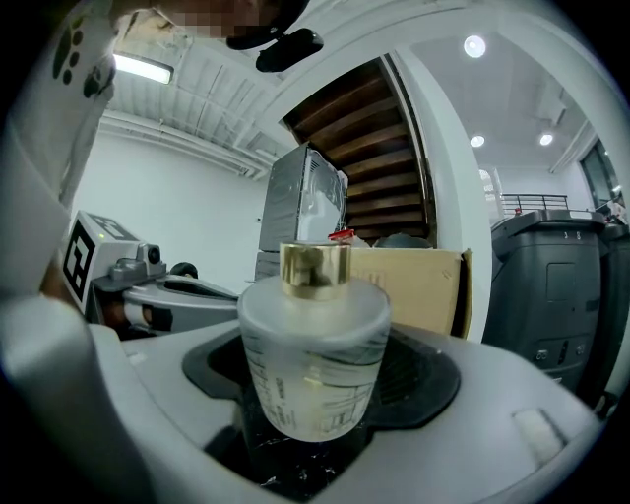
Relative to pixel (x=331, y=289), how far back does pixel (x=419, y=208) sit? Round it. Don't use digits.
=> one hundred sixty-five centimetres
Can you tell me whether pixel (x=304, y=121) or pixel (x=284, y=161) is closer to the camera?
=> pixel (x=284, y=161)
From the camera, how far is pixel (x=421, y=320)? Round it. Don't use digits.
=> twenty-four centimetres
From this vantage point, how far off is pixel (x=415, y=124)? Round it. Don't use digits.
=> one hundred twenty centimetres
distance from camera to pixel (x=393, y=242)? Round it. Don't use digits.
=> one hundred eleven centimetres
